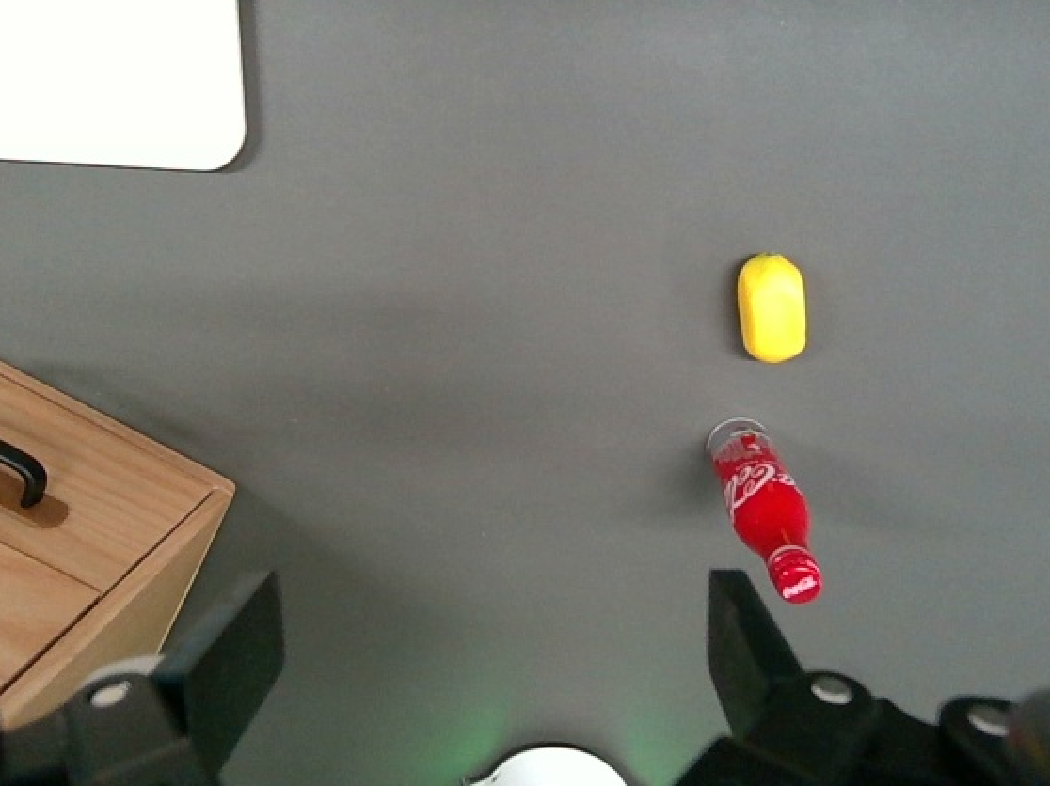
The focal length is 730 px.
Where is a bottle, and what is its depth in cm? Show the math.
Position in the image: (763, 499)
Edge pixels: (734, 527), (801, 494)
Size in pixels = √((801 - 734)² + (527 - 494)²) = 75 px
Real size ≈ 5.0 cm
Depth = focal length · real size / size in pixels = 730 · 5.0 / 75 = 48.7 cm
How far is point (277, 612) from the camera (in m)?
0.138
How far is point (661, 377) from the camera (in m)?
0.584
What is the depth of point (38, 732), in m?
0.100
